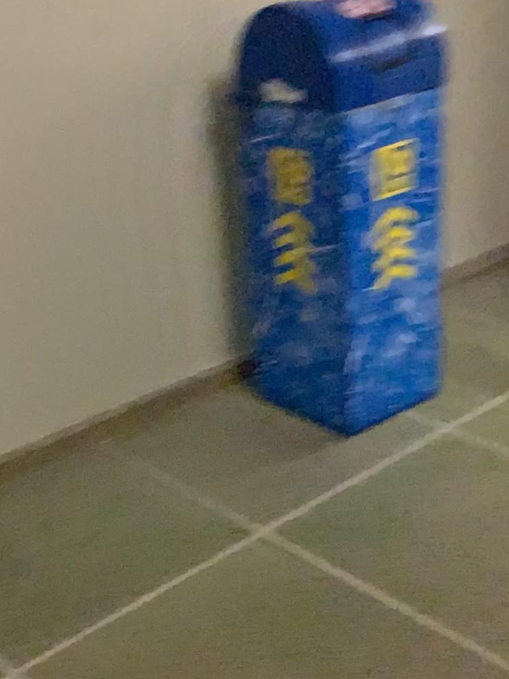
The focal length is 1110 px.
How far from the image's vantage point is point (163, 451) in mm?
2913

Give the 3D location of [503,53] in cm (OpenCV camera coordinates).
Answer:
(81, -94, 374)

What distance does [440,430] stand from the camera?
9.57 feet

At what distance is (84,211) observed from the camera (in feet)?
9.33

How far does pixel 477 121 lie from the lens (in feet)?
12.3

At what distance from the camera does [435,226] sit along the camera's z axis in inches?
123

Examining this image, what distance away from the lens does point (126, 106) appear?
283 cm

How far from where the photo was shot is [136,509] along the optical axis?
266 centimetres

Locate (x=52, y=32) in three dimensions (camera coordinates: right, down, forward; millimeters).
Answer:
(-468, -710, 2583)

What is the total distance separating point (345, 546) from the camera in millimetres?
2464

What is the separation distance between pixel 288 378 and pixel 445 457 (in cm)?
47

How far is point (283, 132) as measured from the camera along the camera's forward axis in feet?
8.93

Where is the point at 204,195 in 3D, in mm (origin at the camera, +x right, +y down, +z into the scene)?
(-133, -382, 2962)
